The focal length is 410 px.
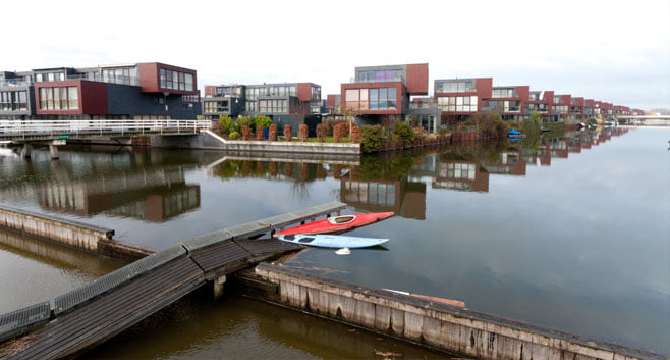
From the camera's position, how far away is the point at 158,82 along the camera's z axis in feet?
159

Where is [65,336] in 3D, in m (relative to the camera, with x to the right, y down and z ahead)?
(-4.61, 2.67, 7.10)

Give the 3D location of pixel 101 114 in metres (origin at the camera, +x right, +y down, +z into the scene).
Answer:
(-26.35, -7.35, 46.78)

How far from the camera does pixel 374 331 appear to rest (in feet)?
27.3

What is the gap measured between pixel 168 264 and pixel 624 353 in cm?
877

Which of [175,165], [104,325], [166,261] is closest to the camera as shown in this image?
[104,325]

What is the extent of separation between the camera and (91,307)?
7762 millimetres

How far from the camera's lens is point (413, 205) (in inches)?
753

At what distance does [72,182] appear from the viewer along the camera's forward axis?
2375 centimetres

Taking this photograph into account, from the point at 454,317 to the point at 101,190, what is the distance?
2025 centimetres

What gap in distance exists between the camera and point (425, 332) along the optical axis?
7.80 m

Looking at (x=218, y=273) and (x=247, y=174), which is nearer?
(x=218, y=273)

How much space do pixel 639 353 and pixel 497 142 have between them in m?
59.2

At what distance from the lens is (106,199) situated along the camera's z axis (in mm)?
19516

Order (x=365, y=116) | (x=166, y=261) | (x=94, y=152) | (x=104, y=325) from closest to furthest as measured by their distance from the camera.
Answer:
(x=104, y=325) < (x=166, y=261) < (x=94, y=152) < (x=365, y=116)

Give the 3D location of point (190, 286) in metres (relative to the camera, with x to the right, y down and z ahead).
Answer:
(-3.15, 2.31, 9.06)

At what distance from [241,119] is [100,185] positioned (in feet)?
83.3

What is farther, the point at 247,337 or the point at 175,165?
the point at 175,165

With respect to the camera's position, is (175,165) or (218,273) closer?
(218,273)

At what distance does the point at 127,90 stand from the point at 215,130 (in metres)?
12.0

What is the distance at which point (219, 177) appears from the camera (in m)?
26.3

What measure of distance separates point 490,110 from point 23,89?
70.9 metres

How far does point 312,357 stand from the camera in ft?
25.8
